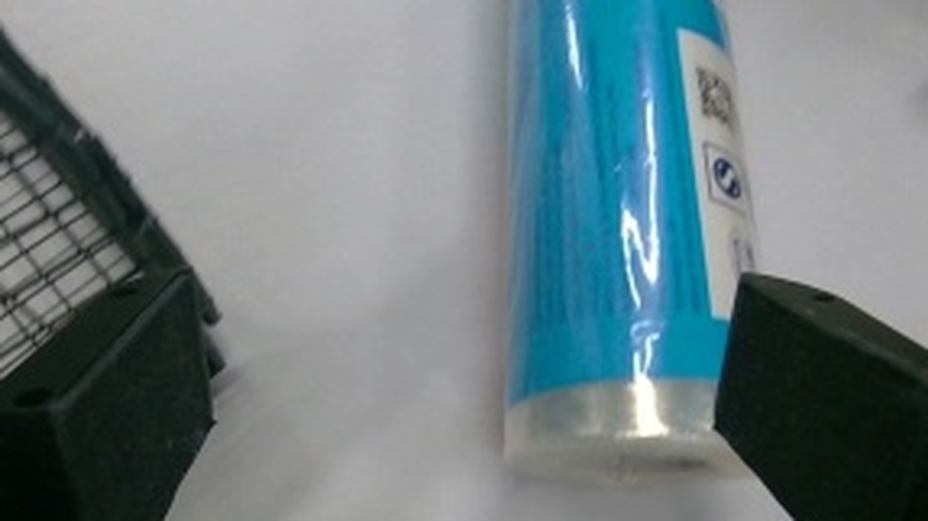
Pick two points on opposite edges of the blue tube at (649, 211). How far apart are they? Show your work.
Actual span ≈ 5.4 cm
Edge pixels: (512, 209), (751, 213)
Apparent span = √((751 − 512)² + (213 − 209)²) = 239 px
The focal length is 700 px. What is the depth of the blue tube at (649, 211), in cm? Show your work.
Depth = focal length × actual span / apparent span = 700 × 5.4 / 239 = 15.8 cm
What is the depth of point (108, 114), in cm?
21.9
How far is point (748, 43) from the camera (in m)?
0.240
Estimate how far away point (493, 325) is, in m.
0.203
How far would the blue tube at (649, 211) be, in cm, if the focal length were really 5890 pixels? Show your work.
Depth = focal length × actual span / apparent span = 5890 × 5.4 / 239 = 133.1 cm
